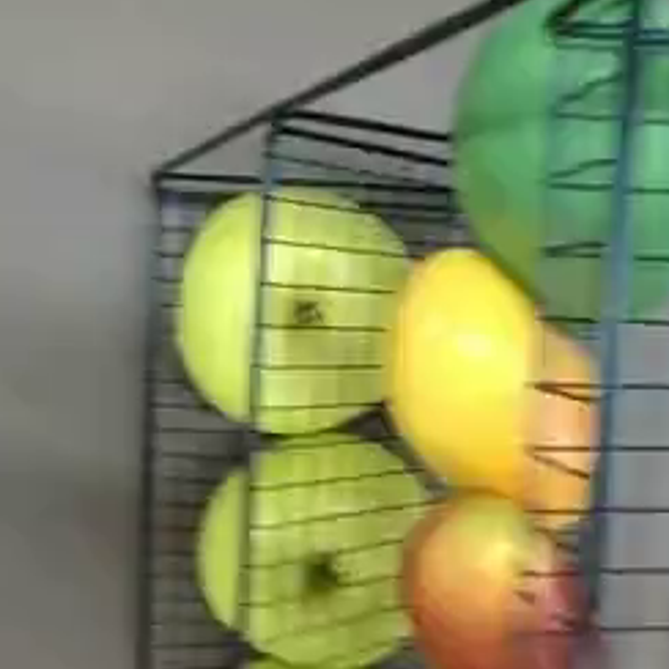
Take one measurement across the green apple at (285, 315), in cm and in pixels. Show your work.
Physical size: about 10.2 cm
Endpoints: (264, 428), (310, 191)
Apparent size = sqrt((310 - 264)^2 + (428 - 191)^2) = 241 px
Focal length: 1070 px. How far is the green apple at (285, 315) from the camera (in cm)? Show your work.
Distance = focal length * physical size / apparent size = 1070 * 10.2 / 241 = 45.3 cm
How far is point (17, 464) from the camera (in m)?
0.55
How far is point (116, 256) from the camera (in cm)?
53.5
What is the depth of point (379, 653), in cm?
48.1
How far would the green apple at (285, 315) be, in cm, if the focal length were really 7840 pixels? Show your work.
Distance = focal length * physical size / apparent size = 7840 * 10.2 / 241 = 331.8 cm
